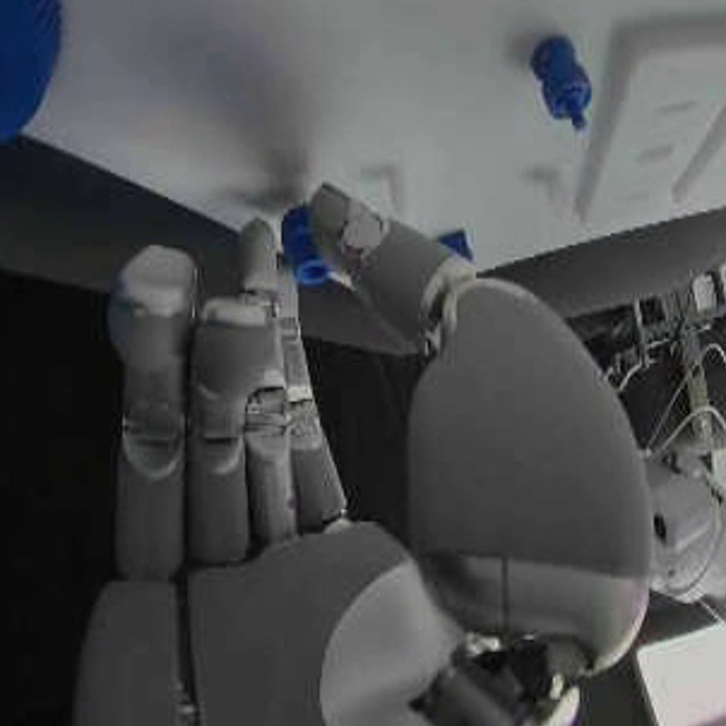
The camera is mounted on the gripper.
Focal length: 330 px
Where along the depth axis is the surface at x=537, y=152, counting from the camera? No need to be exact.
11 centimeters
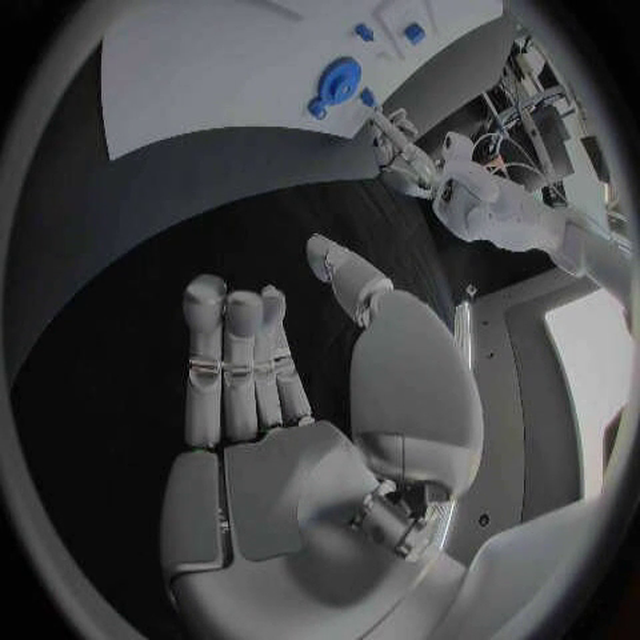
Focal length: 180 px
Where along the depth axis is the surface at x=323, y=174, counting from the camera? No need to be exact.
42 centimeters
